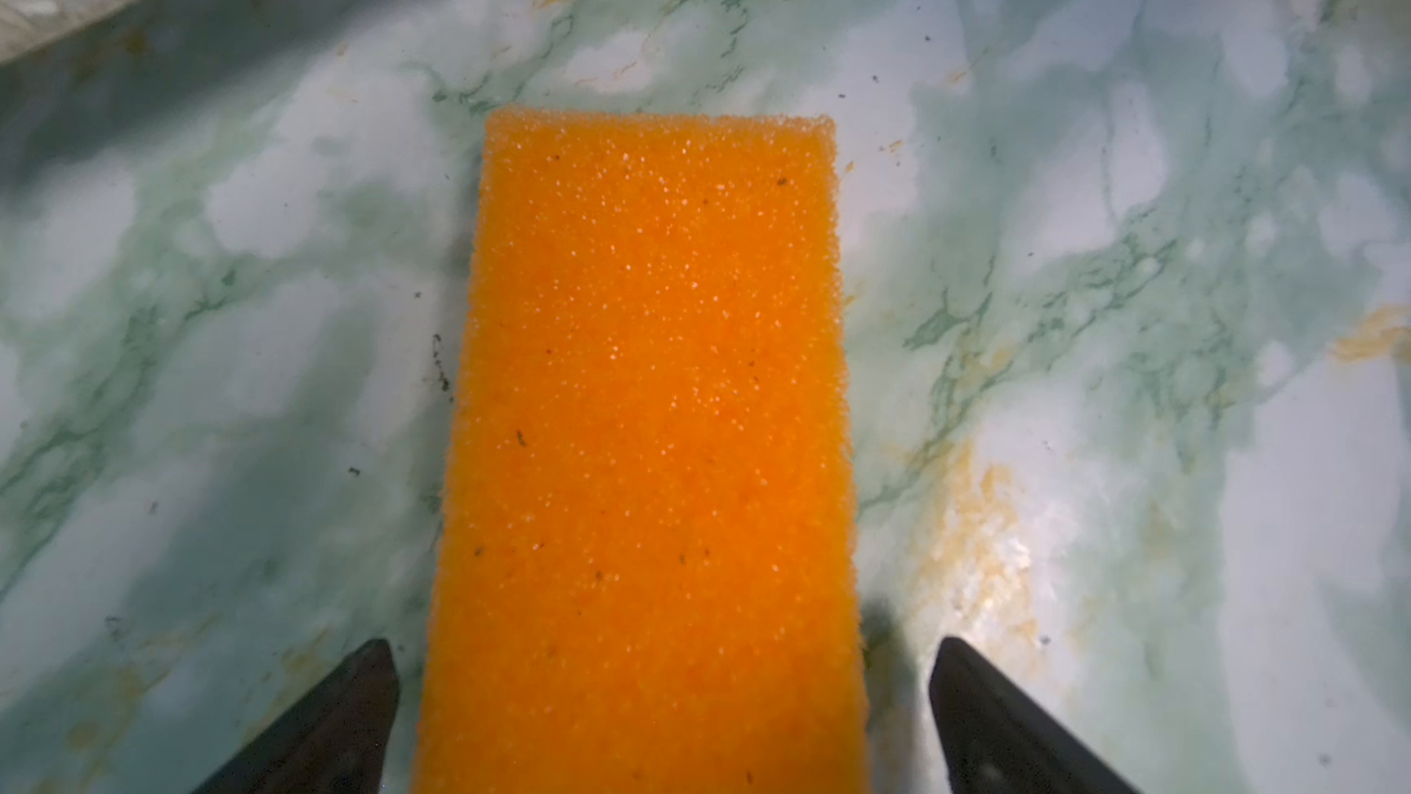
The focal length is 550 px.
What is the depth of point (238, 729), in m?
0.101
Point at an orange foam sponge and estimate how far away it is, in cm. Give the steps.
Position in the image: (645, 691)
Endpoints: (447, 474), (852, 486)
Span in pixels = sqrt((852 - 447)^2 + (486 - 474)^2) = 405 px
True span: about 6.8 cm
Depth = focal length * true span / span in pixels = 550 * 6.8 / 405 = 9.2 cm
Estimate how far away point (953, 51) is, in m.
0.136
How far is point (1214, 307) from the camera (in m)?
0.120
